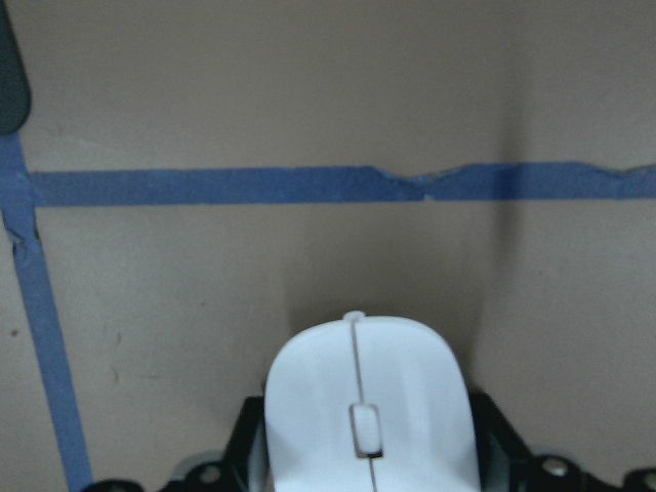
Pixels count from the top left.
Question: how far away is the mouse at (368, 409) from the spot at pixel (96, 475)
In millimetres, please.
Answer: 106 mm.

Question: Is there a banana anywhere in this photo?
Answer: No, there is no banana in view.

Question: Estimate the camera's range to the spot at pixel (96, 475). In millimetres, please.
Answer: 167 mm.

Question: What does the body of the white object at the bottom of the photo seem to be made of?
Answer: It seems to be made of smooth plastic.

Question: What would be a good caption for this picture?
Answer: A white computer mouse held in a gripper above a surface marked with blue tape.

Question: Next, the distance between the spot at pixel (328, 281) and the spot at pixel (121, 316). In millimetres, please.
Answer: 65 mm.

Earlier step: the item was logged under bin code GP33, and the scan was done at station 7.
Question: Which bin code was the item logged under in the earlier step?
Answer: The item was logged under bin code GP33.

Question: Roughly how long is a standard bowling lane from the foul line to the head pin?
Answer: About 18 metres (60 feet)

